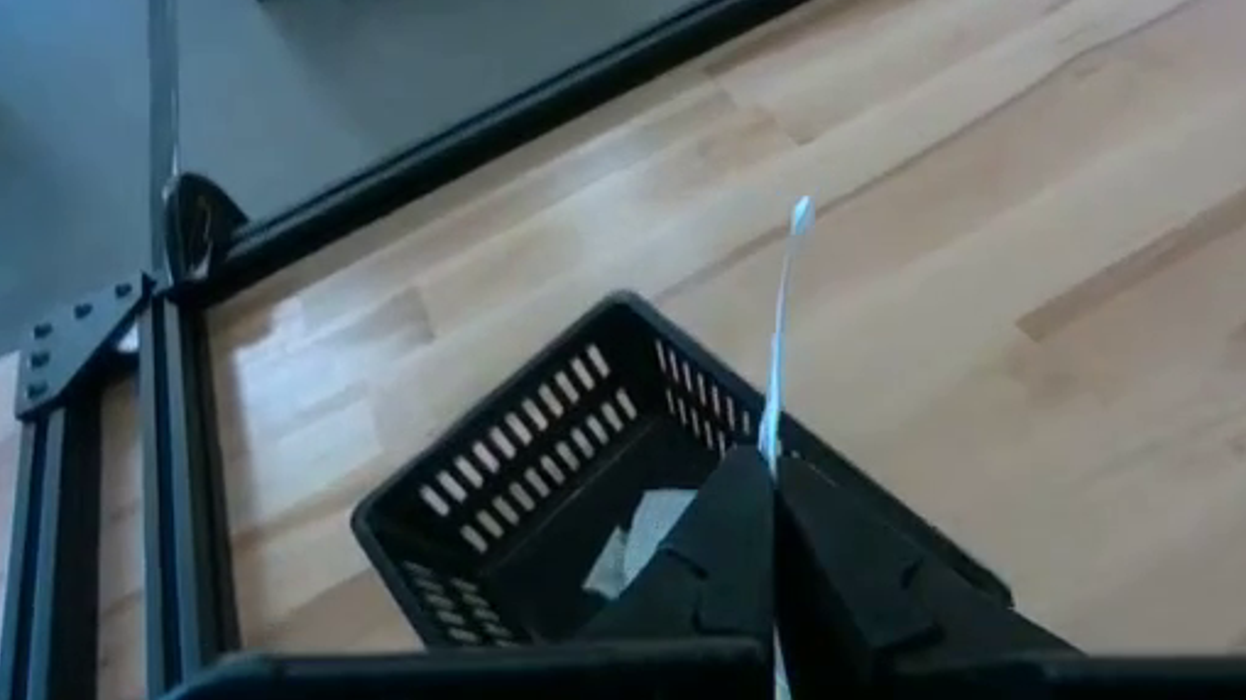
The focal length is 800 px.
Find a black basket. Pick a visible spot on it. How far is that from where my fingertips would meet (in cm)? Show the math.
Where the fingertips would meet: at (778, 488), depth ≈ 11.0 cm
Black basket: at (613, 424), depth ≈ 28.5 cm
Forward = object depth − fingertip depth = 28.5 − 11.0 = 17.5 cm
Right of the fingertips ≈ -4.3 cm
Down from the fingertips ≈ 0.8 cm
Distance = √(forward² + right² + down²) = √(17.5² + (-4.3)² + 0.8²) = 18.0 cm
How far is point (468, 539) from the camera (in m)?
0.265
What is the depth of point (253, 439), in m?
0.339
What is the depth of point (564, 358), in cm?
26.0
